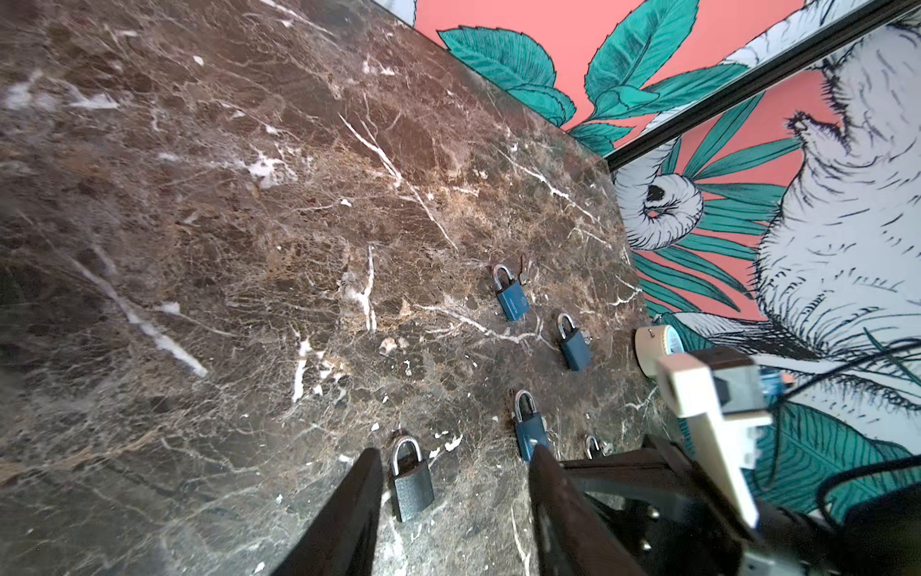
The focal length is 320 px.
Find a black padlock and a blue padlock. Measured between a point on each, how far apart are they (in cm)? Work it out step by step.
Black padlock: at (414, 481), depth ≈ 24.5 cm
Blue padlock: at (513, 301), depth ≈ 37.6 cm
Difference in the image plane ≈ 15.5 cm
Depth difference = 37.6 - 24.5 = 13.1 cm
Total distance = √(difference in the image plane² + depth difference²) = √(15.5² + 13.1²) = 20.3 cm
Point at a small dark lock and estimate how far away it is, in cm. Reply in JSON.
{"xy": [573, 346], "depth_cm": 43.1}
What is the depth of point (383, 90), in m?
0.351
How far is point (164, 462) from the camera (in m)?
0.172
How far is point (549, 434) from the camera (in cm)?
37.4
